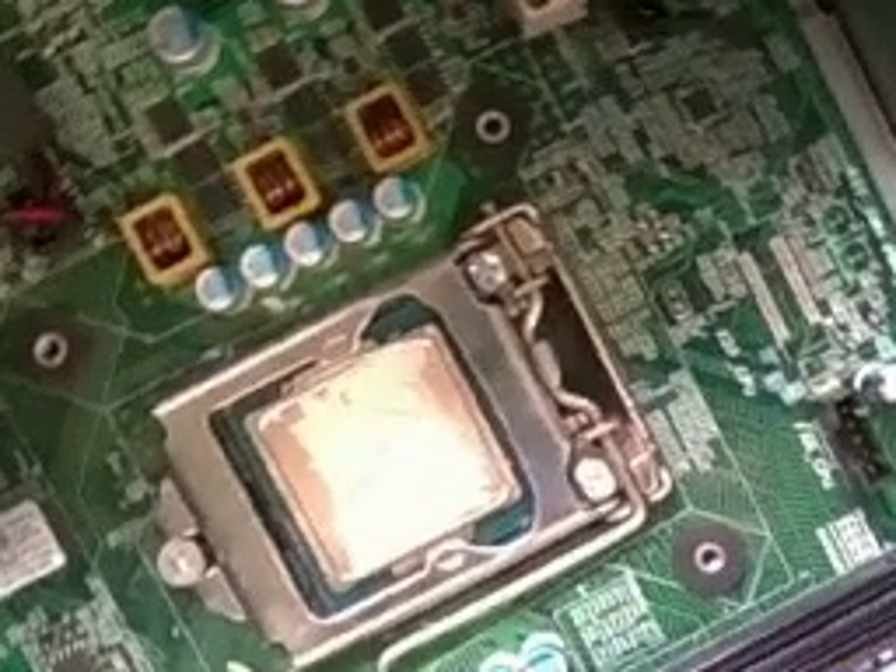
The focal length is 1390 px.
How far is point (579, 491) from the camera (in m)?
0.216
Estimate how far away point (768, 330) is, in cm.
21.9
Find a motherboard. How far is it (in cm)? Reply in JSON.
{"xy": [288, 404], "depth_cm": 20.8}
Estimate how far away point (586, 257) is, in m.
0.215
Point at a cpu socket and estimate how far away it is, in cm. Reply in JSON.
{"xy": [435, 449], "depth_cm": 21.1}
